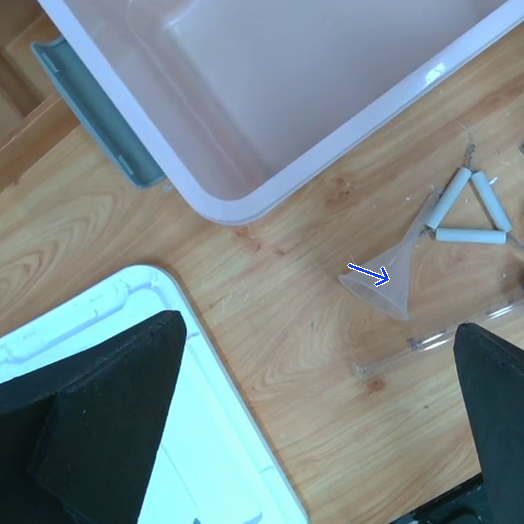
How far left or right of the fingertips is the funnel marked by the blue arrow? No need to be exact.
0.05m right.
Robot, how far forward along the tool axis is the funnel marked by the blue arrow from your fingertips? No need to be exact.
0.15m.
